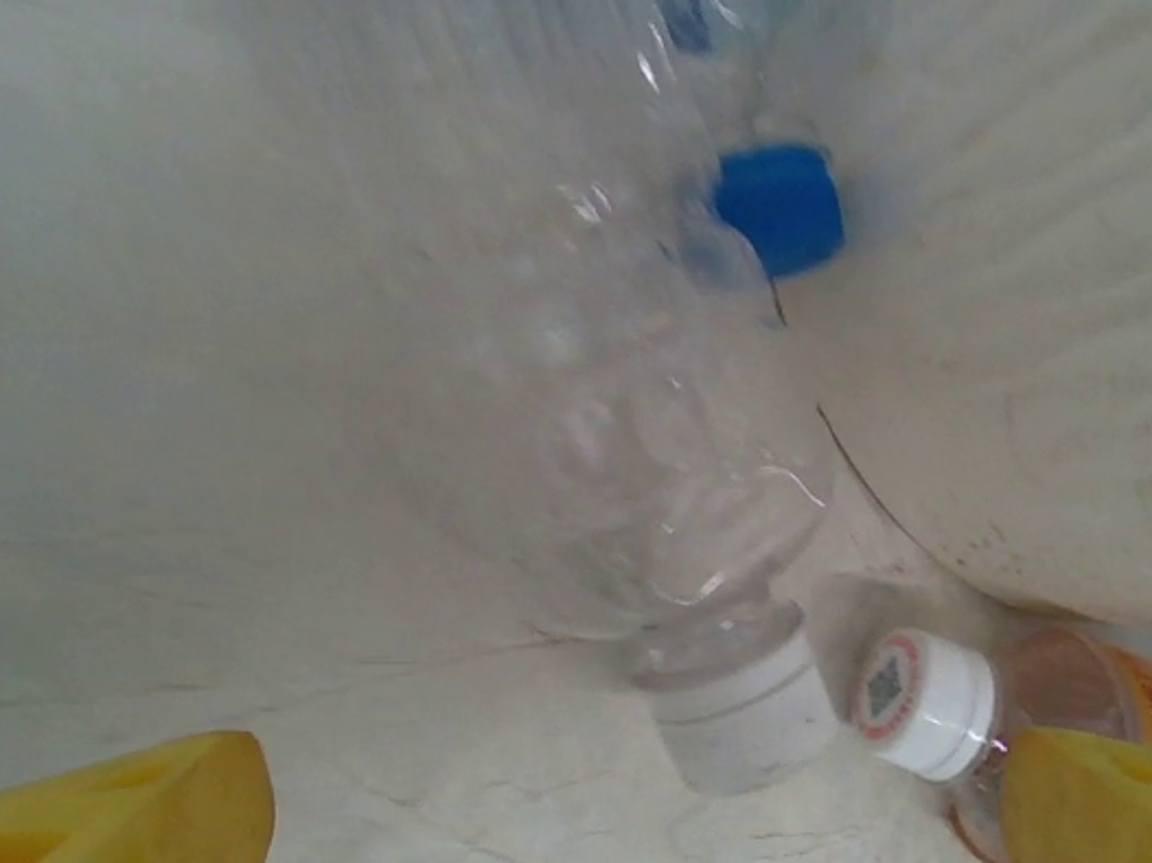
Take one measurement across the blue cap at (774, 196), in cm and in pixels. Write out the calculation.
True size ~ 2.6 cm
Edges: (765, 148), (790, 275)
Size in the image = sqrt((790 - 765)**2 + (275 - 148)**2) = 129 px
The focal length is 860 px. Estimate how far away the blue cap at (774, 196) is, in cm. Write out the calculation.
Depth = focal length * true size / size in the image = 860 * 2.6 / 129 = 17.3 cm
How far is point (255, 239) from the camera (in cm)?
15.6
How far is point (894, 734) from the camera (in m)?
0.182
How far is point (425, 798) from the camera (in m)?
0.155
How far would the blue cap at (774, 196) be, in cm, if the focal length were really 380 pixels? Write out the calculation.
Depth = focal length * true size / size in the image = 380 * 2.6 / 129 = 7.7 cm
